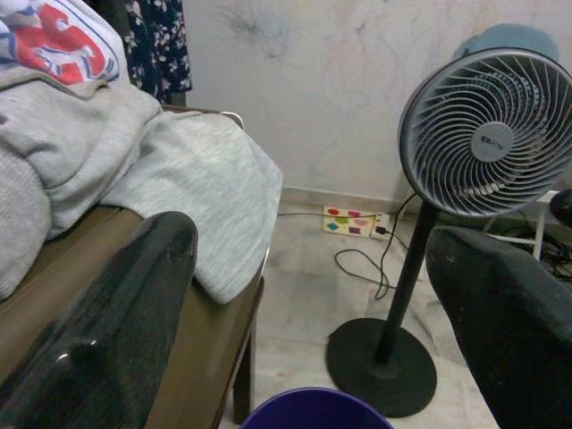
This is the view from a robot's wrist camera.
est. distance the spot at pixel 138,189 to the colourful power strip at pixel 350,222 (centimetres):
133.0
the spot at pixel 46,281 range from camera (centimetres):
17.9
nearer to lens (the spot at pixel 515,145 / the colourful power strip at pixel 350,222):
spot at pixel 515,145
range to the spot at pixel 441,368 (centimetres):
98.2
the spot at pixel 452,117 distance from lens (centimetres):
56.0
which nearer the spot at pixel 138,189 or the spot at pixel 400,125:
spot at pixel 138,189
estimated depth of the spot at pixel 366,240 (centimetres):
143.8
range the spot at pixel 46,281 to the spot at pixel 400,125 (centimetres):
54.8
